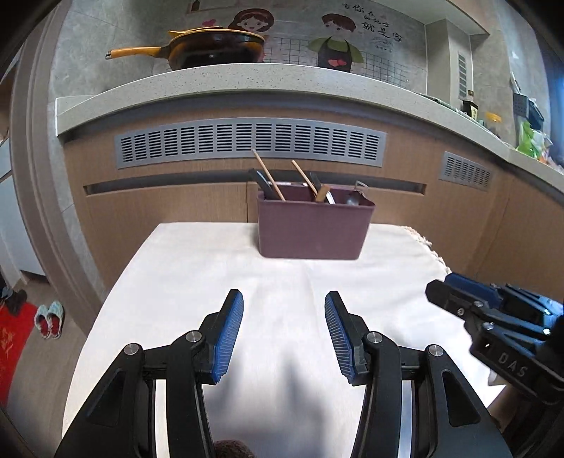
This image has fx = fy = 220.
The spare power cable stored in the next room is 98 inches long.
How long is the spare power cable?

The spare power cable is 98 inches long.

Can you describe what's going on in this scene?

Black and blue robot grippers reach over a table with a white covering, where a dark purplish bin holds several utensils. Behind it is a curved wood-panelled counter with vents, a pan on top and cartoon figures on the wall. Another robot arm comes in from the right, and a pair of shoes sits on the floor to the left.

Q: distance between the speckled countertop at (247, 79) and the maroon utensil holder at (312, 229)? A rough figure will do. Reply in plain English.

About 29 centimeters, straight-line.

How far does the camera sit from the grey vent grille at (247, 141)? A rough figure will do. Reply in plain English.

I'd say 38 centimeters.

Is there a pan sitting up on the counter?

Yes, on the left.

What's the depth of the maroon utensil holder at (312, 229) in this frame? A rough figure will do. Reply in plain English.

Close to 34 centimeters.

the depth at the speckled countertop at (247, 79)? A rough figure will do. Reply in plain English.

I'd say 30 centimeters.

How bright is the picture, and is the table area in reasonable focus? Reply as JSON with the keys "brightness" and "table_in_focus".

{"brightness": "bright", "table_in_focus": true}

